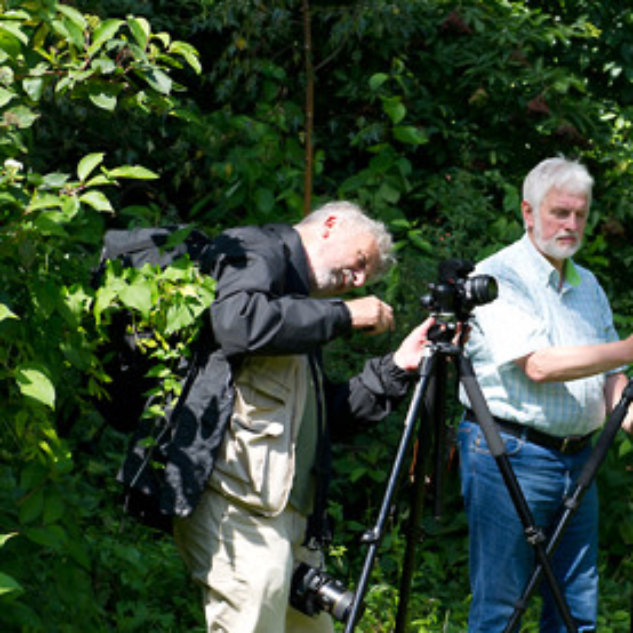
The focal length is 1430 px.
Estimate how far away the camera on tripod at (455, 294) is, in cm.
378.9
